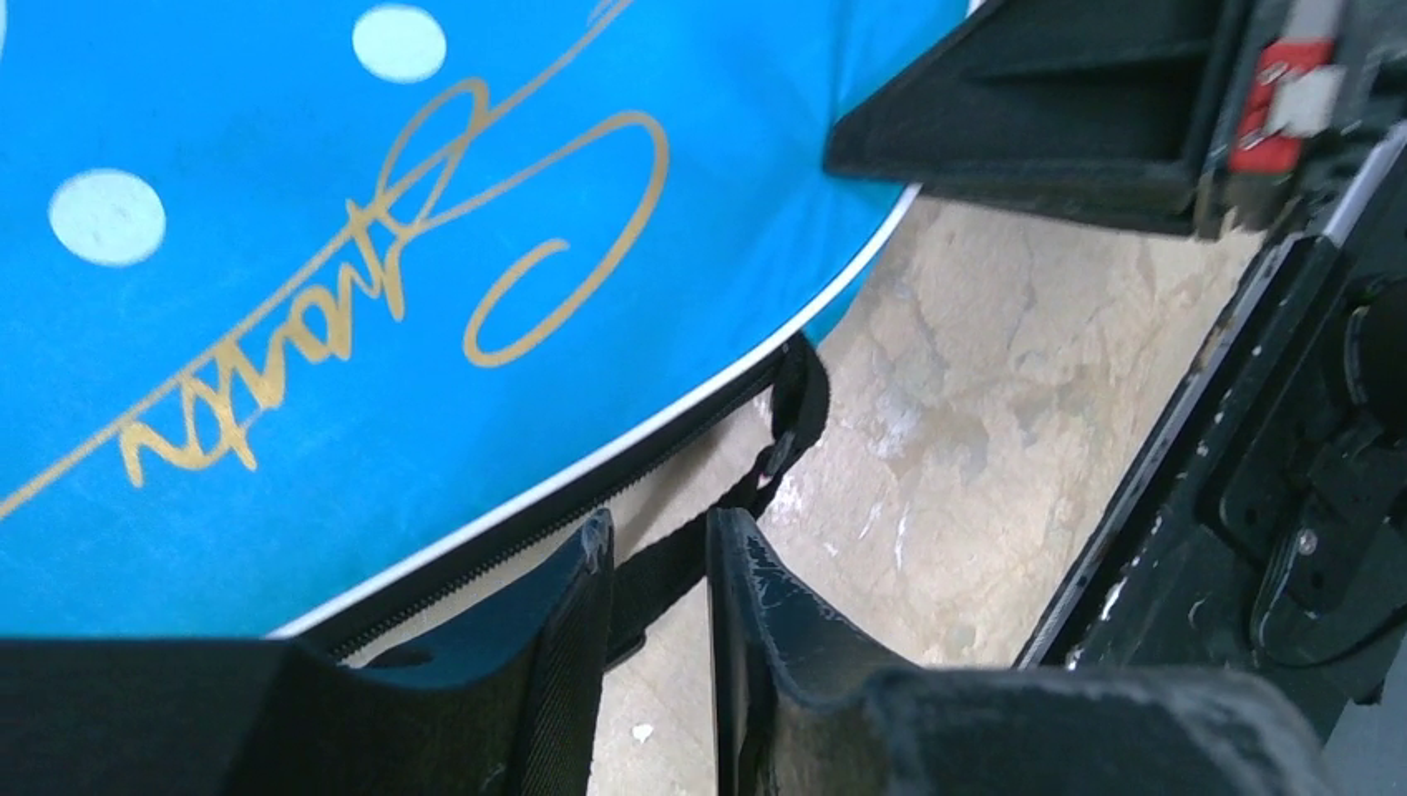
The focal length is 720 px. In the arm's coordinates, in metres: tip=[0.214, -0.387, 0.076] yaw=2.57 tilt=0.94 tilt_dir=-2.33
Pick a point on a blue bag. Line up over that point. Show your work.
Blue bag: at (417, 239)
Where the gripper would land: (632, 507)
Offset right in the image ≈ -0.056 m
Offset up in the image ≈ 0.063 m
Image right, in the arm's axes = (cos(yaw), sin(yaw)) = (cos(2.57), sin(2.57)) = (-0.841, 0.541)
Image up, in the arm's axes = (-sin(yaw), cos(yaw)) = (-0.541, -0.841)
Move = offset right × image right + offset up × image up = -0.056 × (-0.841, 0.541) + 0.063 × (-0.541, -0.841) = (0.013, -0.083) m
Target = tip + move = (0.214, -0.387) + (0.013, -0.083) = (0.227, -0.470) m
Distance to move = √(0.013² + (-0.083)²) = 0.084 m
Lined up before moving (within 0.02 m)? 0.084 ≥ 0.02, so no
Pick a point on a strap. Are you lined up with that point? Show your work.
Strap: at (661, 571)
Where the gripper would land: (632, 507)
Offset right in the image ≈ 0.007 m
Offset up in the image ≈ -0.017 m
Image right, in the arm's axes = (cos(yaw), sin(yaw)) = (cos(2.57), sin(2.57)) = (-0.841, 0.541)
Image up, in the arm's axes = (-sin(yaw), cos(yaw)) = (-0.541, -0.841)
Move = offset right × image right + offset up × image up = 0.007 × (-0.841, 0.541) + (-0.017) × (-0.541, -0.841) = (0.003, 0.018) m
Target = tip + move = (0.214, -0.387) + (0.003, 0.018) = (0.217, -0.369) m
Distance to move = √(0.003² + 0.018²) = 0.018 m
Lined up (within 0.02 m)? 0.018 < 0.02, so yes
